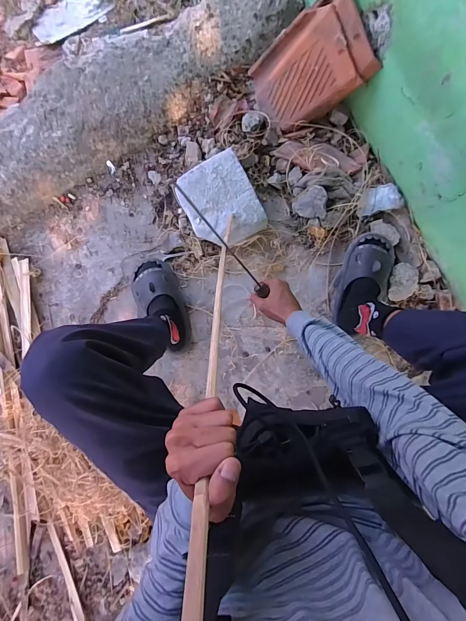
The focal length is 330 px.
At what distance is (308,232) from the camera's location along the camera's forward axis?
96.2 cm

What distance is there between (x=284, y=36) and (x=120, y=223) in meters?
0.669

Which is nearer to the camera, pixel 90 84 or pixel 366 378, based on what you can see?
pixel 366 378

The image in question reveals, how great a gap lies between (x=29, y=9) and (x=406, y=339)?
2104 mm

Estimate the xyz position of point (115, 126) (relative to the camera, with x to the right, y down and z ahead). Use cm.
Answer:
(-34.3, -54.0, 95.9)

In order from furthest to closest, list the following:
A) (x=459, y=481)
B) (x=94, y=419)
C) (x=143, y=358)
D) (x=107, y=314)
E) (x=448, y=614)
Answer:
(x=107, y=314), (x=143, y=358), (x=94, y=419), (x=459, y=481), (x=448, y=614)

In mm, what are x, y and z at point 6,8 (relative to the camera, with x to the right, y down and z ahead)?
(-1063, -1421, 1540)

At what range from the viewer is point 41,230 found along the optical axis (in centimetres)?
101.1

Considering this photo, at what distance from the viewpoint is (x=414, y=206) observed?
88.0 centimetres

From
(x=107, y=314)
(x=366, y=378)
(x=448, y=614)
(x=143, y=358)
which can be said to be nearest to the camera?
(x=448, y=614)

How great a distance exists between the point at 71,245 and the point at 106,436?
0.739 m

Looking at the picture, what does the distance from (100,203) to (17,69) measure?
1.038 meters

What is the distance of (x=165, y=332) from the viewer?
0.805 meters

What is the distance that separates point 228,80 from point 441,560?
1.148 m

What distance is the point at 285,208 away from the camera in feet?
3.212

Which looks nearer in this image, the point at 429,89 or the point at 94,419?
the point at 94,419

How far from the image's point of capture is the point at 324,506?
46.6 cm

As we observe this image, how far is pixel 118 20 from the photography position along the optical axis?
1439 mm

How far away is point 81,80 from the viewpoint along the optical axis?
0.945 meters

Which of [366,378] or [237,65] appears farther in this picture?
[237,65]

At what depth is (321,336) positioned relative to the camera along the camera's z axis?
0.603 meters

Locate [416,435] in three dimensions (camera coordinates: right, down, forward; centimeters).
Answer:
(21.5, 14.7, 38.4)

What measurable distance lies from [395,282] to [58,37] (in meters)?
1.743
